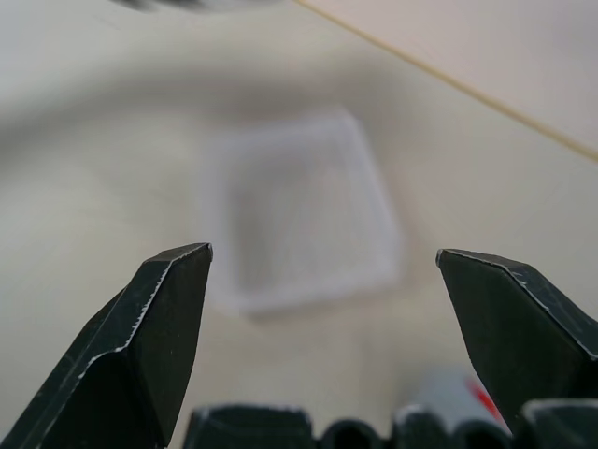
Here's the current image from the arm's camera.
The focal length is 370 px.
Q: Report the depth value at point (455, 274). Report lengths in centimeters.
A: 9.4
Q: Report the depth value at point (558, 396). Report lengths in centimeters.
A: 6.2
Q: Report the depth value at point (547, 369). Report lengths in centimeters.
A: 6.3
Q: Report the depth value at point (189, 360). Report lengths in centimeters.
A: 8.2
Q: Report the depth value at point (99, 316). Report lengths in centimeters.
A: 6.2
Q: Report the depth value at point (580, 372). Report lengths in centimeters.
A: 5.8
